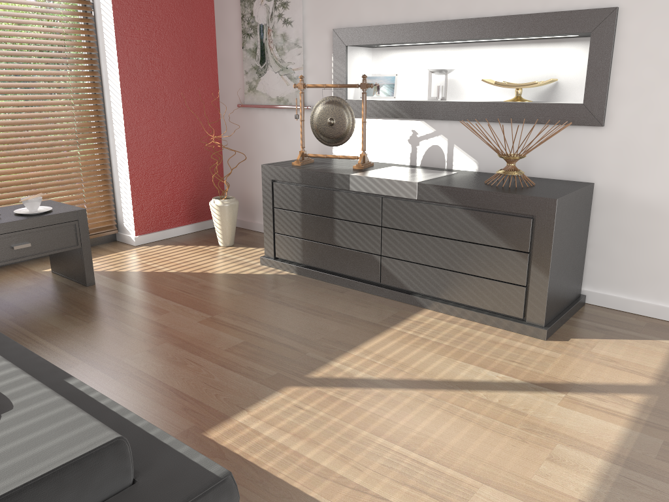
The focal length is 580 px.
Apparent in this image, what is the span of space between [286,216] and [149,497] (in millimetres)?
2183

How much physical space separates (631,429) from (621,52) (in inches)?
65.0

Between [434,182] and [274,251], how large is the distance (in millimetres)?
1143

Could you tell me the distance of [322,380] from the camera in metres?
2.14

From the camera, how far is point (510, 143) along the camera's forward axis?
9.74 ft

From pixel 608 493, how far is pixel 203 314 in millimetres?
1848

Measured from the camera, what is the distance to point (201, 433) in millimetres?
1818

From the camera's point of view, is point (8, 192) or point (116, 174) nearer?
point (8, 192)

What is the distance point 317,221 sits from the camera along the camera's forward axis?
3.17 meters

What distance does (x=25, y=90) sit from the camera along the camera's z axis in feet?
11.2

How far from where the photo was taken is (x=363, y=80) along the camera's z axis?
3099 mm

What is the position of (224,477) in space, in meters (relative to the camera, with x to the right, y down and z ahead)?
(-0.25, 0.52, 1.33)

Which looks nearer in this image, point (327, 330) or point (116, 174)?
point (327, 330)

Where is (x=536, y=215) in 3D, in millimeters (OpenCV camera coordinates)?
(832, -147, 2392)

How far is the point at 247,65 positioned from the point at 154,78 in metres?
0.63

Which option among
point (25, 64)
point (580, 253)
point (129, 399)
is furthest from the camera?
point (25, 64)

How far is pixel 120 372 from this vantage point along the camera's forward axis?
7.22ft

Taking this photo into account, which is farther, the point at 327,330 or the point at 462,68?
the point at 462,68

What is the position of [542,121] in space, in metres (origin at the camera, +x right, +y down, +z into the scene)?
(1.01, -0.63, 2.82)

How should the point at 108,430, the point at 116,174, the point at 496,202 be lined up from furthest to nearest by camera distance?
the point at 116,174, the point at 496,202, the point at 108,430

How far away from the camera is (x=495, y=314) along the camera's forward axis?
2.62m

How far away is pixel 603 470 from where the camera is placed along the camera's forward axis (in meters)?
1.64

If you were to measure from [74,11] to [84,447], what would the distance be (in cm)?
323
